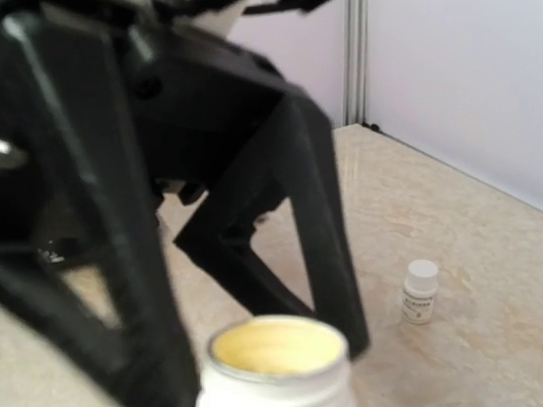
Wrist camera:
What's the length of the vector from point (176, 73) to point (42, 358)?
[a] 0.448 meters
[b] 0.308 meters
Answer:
a
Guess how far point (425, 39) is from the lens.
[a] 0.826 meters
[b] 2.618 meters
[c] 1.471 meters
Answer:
a
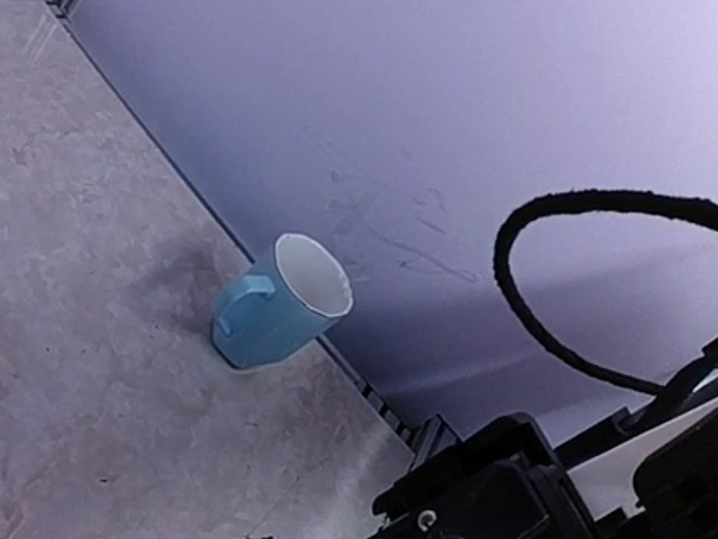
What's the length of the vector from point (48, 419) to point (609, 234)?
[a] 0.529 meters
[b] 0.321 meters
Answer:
a
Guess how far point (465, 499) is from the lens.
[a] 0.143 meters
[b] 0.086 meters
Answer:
a
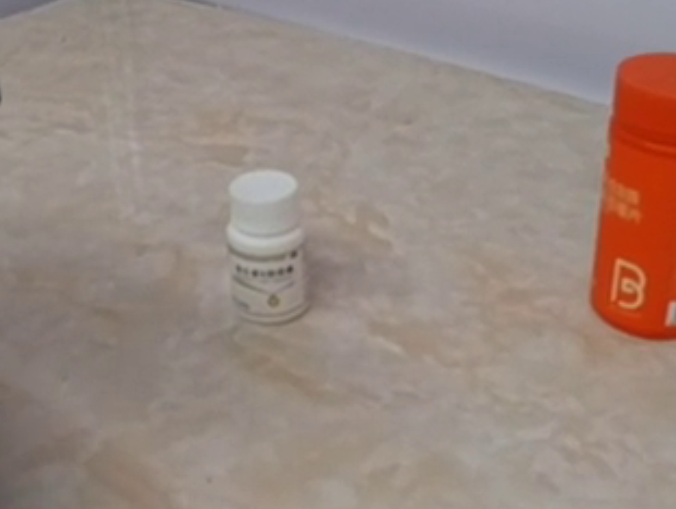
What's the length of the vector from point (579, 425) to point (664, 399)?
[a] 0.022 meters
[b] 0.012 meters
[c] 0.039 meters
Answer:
c
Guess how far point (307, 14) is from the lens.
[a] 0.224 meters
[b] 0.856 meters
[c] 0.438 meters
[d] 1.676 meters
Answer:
b
